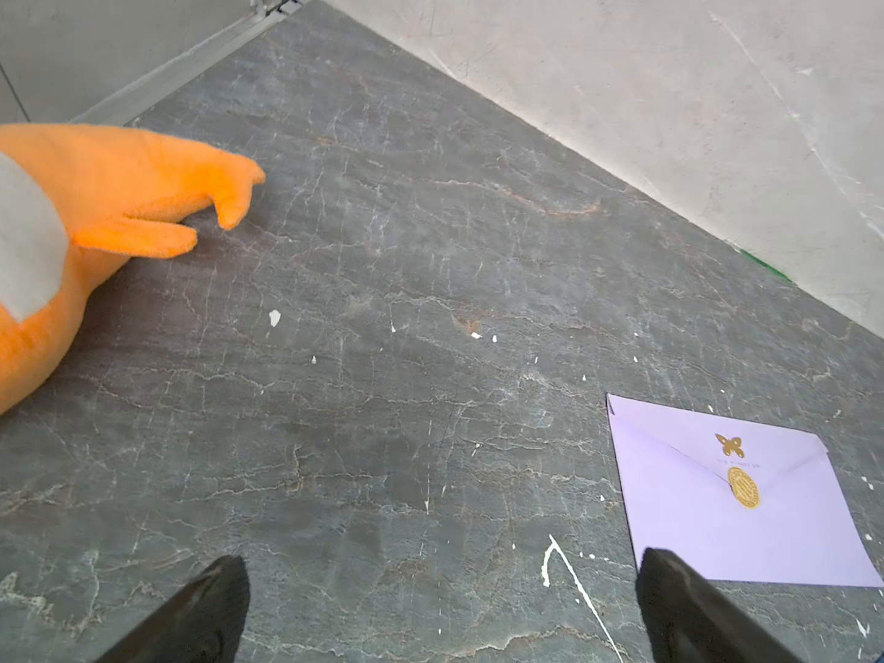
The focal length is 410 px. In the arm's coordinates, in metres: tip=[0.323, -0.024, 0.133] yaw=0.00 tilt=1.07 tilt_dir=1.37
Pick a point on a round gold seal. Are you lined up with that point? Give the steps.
Round gold seal: at (744, 486)
Where the gripper would land if lowered straight down: (356, 605)
Error right in the picture ≈ 0.277 m
Error up in the picture ≈ 0.073 m
Picture right, in the arm's axes = (cos(yaw), sin(yaw)) = (cos(0.00), sin(0.00)) = (1.000, 0.000)
Picture up, in the arm's axes = (-sin(yaw), cos(yaw)) = (0.000, 1.000)
Move = error right × picture right + error up × picture up = 0.277 × (1.000, 0.000) + 0.073 × (0.000, 1.000) = (0.277, 0.073) m
Target = tip + move = (0.323, -0.024) + (0.277, 0.073) = (0.600, 0.049) m
Distance to move = √(0.277² + 0.073²) = 0.286 m
Lined up (within 0.02 m)? 0.286 ≥ 0.02, so no
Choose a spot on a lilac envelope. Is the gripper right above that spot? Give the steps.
Lilac envelope: at (792, 540)
Where the gripper would land if lowered straight down: (356, 605)
Error right in the picture ≈ 0.308 m
Error up in the picture ≈ 0.040 m
Picture right, in the arm's axes = (cos(yaw), sin(yaw)) = (cos(0.00), sin(0.00)) = (1.000, 0.000)
Picture up, in the arm's axes = (-sin(yaw), cos(yaw)) = (0.000, 1.000)
Move = error right × picture right + error up × picture up = 0.308 × (1.000, 0.000) + 0.040 × (0.000, 1.000) = (0.308, 0.040) m
Target = tip + move = (0.323, -0.024) + (0.308, 0.040) = (0.631, 0.016) m
Distance to move = √(0.308² + 0.040²) = 0.311 m
Lined up (within 0.02 m)? 0.311 ≥ 0.02, so no
